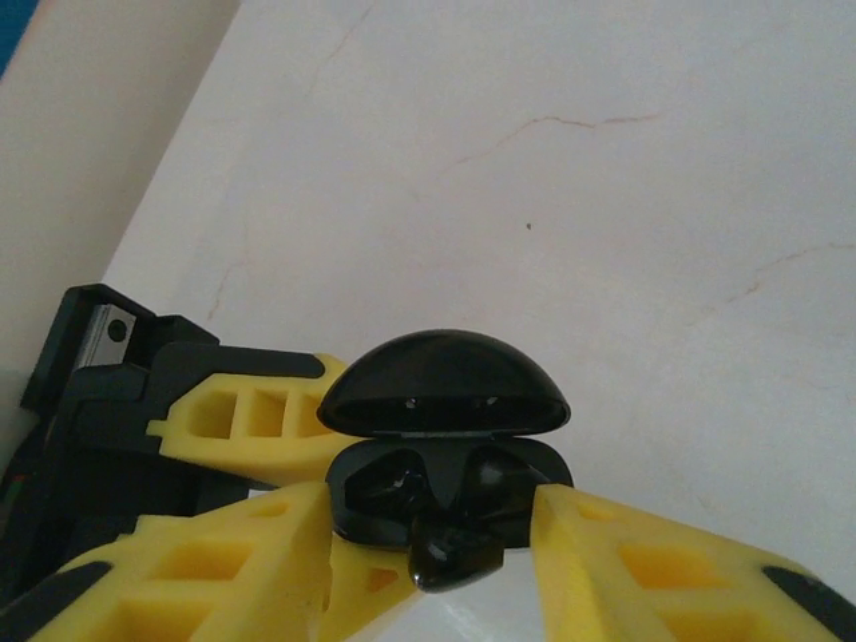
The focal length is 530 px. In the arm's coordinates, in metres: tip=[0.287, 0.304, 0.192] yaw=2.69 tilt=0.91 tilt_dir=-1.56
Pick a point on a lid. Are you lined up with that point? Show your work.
Lid: at (432, 381)
Going straight down, the gripper lands at: (432, 509)
Error right in the image ≈ 0.004 m
Error up in the image ≈ 0.022 m
Image right, in the arm's axes = (cos(yaw), sin(yaw)) = (cos(2.69), sin(2.69)) = (-0.900, 0.436)
Image up, in the arm's axes = (-sin(yaw), cos(yaw)) = (-0.436, -0.900)
Move = error right × image right + error up × image up = 0.004 × (-0.900, 0.436) + 0.022 × (-0.436, -0.900) = (-0.013, -0.018) m
New position = tip + move = (0.287, 0.304) + (-0.013, -0.018) = (0.274, 0.286) m
Length of the move = √((-0.013)² + (-0.018)²) = 0.022 m
Lined up (within 0.02 m)? 0.022 ≥ 0.02, so no
